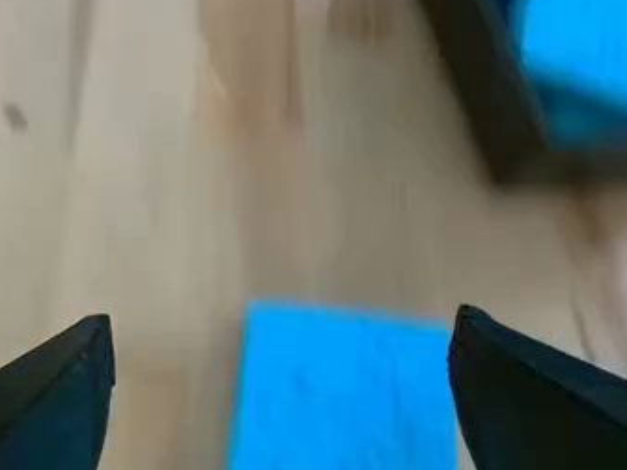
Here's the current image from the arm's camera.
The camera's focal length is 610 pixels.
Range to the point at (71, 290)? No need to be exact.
19 centimetres
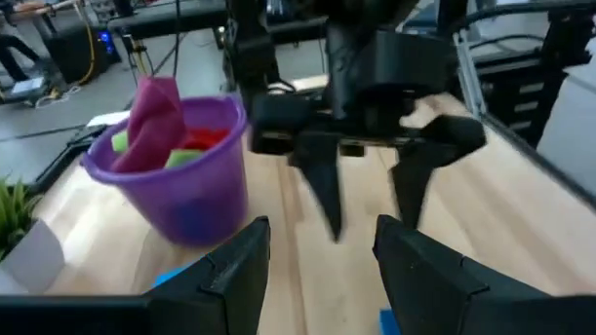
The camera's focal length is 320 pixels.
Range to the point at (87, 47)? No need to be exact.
385 centimetres
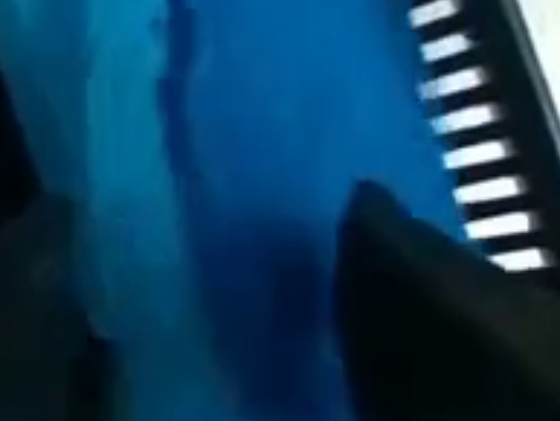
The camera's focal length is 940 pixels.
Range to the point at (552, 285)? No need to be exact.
18 centimetres
